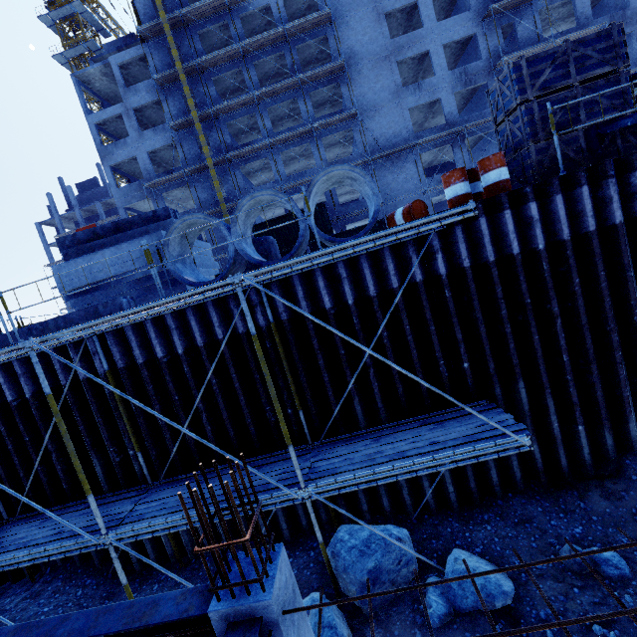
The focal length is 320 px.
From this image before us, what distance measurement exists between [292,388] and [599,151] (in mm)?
8510

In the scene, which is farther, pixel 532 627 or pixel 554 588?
pixel 554 588

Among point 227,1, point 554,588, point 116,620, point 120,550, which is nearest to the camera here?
point 116,620

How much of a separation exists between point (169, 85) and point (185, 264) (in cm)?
3032

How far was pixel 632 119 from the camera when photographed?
22.6 ft

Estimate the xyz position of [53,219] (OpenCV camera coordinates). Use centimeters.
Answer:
(-4711, -1759, 5656)

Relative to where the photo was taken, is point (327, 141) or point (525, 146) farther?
point (327, 141)

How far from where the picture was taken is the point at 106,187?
58.7 meters

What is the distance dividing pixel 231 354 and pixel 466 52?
37856 mm

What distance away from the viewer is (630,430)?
6812 mm

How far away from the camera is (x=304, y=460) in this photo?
6.70 metres

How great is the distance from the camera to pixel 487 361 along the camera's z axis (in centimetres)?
683

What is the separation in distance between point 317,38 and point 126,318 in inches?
1312

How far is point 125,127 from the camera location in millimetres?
32844

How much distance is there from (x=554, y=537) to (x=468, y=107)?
38.1m

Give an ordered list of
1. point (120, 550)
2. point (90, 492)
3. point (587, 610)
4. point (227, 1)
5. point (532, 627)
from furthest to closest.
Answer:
1. point (227, 1)
2. point (120, 550)
3. point (90, 492)
4. point (587, 610)
5. point (532, 627)

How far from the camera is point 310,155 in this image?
33.2m

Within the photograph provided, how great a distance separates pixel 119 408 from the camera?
7359 mm

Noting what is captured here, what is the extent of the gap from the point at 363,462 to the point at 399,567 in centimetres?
189

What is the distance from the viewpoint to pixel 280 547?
334 cm

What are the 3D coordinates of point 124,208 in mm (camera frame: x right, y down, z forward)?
(-18861, -10715, 31031)

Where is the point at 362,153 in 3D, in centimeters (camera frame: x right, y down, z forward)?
(377, -1404, 2714)
